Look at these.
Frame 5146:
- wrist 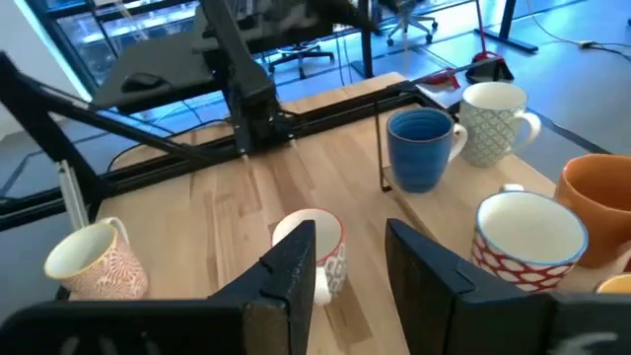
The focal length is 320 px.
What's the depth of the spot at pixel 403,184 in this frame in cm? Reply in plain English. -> Roughly 46.8 centimeters.
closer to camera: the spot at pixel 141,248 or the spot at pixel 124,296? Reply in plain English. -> The spot at pixel 124,296 is closer.
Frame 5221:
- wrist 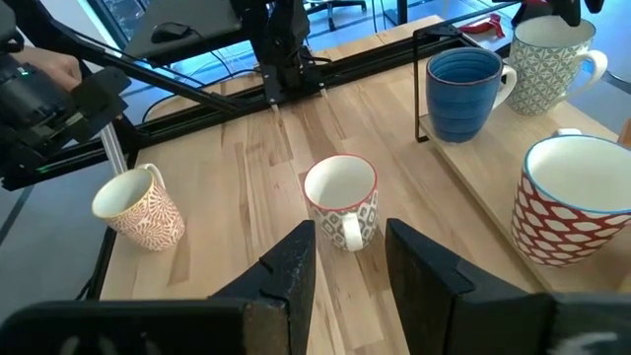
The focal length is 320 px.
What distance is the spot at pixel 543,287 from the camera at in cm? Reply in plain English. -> Looks like 33.9 centimeters.
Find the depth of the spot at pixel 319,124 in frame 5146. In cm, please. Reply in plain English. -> 72.2 centimeters from the camera.
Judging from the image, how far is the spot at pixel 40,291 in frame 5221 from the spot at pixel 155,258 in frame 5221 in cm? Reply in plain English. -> The distance is about 164.4 centimeters.
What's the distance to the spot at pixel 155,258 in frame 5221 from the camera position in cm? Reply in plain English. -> The spot at pixel 155,258 in frame 5221 sits about 47.3 centimeters away.
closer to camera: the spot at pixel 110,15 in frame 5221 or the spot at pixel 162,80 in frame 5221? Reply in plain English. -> The spot at pixel 162,80 in frame 5221, by the look of it.
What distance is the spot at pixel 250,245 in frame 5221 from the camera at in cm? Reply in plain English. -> That's 45.6 centimeters.
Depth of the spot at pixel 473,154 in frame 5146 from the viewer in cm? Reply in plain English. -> The camera is 47.6 centimeters from the spot at pixel 473,154 in frame 5146.
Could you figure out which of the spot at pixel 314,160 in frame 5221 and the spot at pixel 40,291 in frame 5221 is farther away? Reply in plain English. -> The spot at pixel 40,291 in frame 5221, I'd say.
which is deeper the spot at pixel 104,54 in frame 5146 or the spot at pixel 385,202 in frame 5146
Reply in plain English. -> The spot at pixel 104,54 in frame 5146 is more distant.
